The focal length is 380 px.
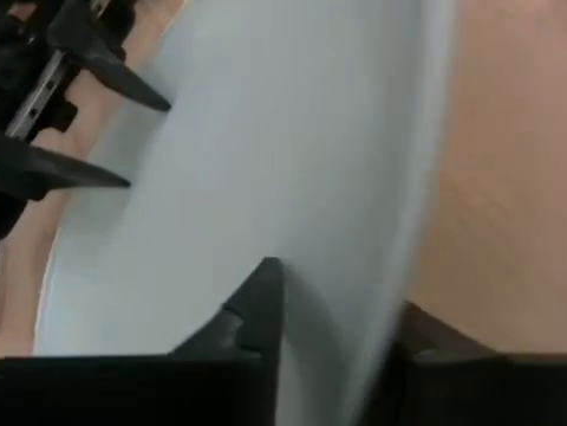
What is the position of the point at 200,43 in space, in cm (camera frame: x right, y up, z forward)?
(-5.4, 11.0, 24.9)

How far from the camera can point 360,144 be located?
14.1 centimetres

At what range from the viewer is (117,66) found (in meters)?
0.234

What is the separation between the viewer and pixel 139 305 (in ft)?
0.617

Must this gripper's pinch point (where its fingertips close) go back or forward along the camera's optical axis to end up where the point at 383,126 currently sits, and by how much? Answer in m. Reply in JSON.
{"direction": "forward", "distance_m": 0.029}

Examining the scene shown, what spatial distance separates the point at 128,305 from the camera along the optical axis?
7.64 inches

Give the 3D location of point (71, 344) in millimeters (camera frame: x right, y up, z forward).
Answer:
(-115, -72, 209)

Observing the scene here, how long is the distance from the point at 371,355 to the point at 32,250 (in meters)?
0.310

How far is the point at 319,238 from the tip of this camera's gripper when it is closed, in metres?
0.029

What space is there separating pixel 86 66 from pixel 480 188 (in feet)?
0.772

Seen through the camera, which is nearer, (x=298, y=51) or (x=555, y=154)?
(x=555, y=154)

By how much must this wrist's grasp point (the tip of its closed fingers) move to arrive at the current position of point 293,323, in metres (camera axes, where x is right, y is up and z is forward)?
(-0.008, -0.019, 0.022)

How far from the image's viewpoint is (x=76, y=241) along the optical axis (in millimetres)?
252

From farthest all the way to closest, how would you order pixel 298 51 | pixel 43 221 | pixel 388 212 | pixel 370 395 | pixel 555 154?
pixel 43 221, pixel 298 51, pixel 388 212, pixel 555 154, pixel 370 395

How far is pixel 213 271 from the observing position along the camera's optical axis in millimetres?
166

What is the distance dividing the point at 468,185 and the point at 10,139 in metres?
0.232

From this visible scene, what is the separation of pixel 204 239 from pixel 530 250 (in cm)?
12.7

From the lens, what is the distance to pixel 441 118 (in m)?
0.131

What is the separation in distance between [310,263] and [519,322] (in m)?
0.065

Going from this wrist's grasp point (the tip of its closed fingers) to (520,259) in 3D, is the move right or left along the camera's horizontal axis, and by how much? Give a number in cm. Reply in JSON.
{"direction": "right", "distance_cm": 5.1}

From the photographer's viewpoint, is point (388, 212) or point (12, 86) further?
point (12, 86)

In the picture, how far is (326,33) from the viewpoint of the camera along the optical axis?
0.577ft

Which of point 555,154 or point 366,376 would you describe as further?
point 555,154

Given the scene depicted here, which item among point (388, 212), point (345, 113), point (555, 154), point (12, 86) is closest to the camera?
point (555, 154)

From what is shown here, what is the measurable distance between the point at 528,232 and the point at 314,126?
88mm

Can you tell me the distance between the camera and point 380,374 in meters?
0.073

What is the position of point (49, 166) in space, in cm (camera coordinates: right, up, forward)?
(-13.4, 2.7, 21.9)
